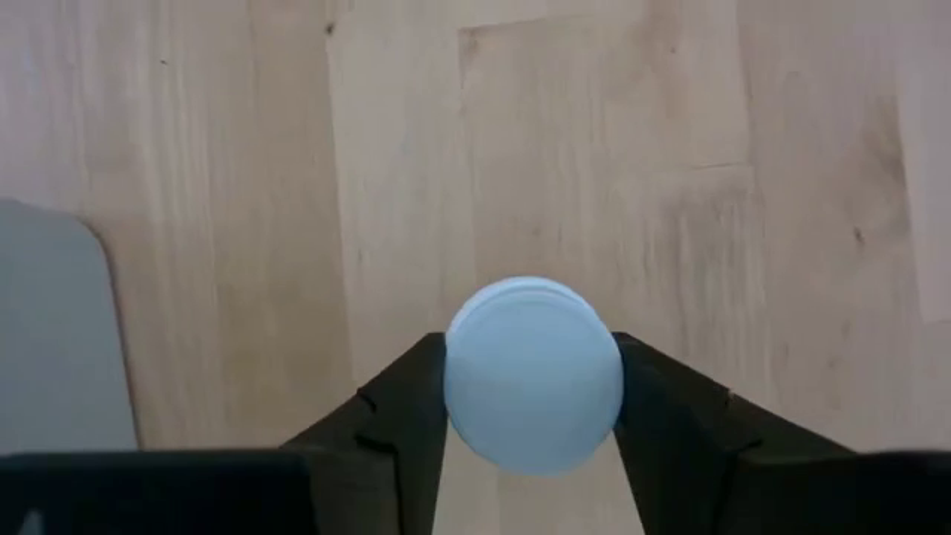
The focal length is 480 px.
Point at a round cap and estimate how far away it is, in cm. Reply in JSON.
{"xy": [462, 378], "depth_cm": 9.2}
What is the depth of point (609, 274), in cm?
15.8
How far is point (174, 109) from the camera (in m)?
0.172
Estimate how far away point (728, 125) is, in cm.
15.6
